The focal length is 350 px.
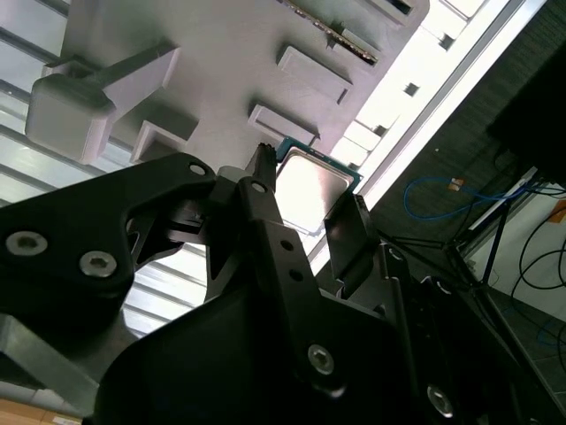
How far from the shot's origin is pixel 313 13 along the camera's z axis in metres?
0.24

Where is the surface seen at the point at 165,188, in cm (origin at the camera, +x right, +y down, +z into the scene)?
(-3.1, -0.6, 9.4)

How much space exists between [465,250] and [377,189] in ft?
3.76

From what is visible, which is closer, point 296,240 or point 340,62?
point 296,240

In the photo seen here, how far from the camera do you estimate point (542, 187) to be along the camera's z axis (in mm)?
1087

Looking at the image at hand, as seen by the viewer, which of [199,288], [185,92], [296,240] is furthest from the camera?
[199,288]

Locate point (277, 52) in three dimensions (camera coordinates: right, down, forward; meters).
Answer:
(-0.004, -0.116, 0.255)

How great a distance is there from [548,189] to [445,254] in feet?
1.31

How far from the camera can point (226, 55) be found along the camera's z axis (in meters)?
0.26

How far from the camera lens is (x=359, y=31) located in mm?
248

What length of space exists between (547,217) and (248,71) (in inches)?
52.05

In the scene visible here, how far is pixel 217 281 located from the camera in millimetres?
101

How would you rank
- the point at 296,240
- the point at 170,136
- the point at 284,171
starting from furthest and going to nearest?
the point at 170,136
the point at 284,171
the point at 296,240

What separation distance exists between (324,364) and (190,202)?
0.207ft

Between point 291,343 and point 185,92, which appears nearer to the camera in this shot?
point 291,343

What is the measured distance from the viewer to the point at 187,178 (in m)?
0.10

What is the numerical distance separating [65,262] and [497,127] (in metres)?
1.35

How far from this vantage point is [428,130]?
295 millimetres

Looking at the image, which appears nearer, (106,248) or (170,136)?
(106,248)

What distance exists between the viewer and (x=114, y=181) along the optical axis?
87 mm

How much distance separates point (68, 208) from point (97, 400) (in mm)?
39

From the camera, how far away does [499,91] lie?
109.4cm

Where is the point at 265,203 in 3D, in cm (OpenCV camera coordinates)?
(-0.5, -0.2, 10.6)
